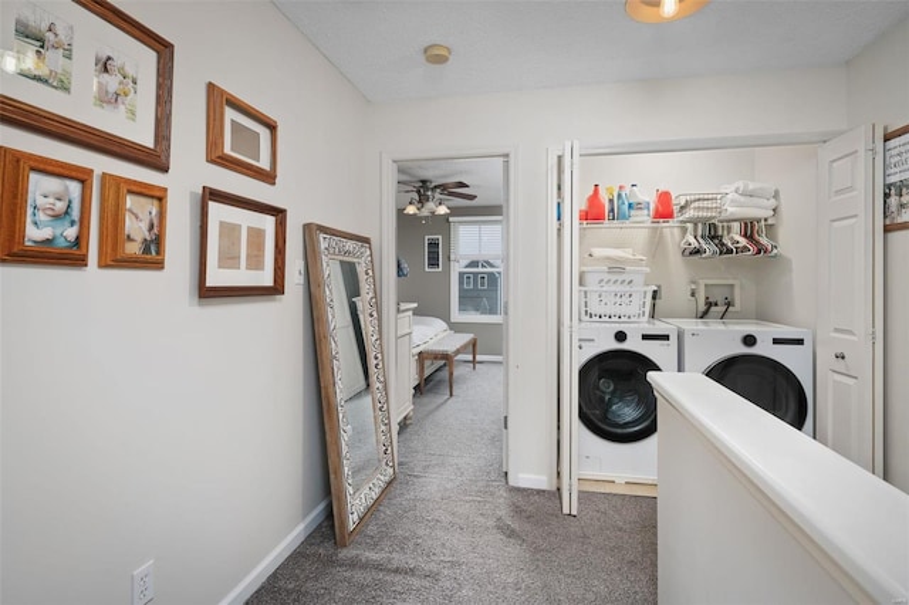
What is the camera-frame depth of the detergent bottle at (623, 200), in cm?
287.1
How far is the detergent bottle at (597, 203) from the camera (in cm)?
289.1
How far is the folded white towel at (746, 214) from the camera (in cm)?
272.1
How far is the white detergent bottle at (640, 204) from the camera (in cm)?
285.9
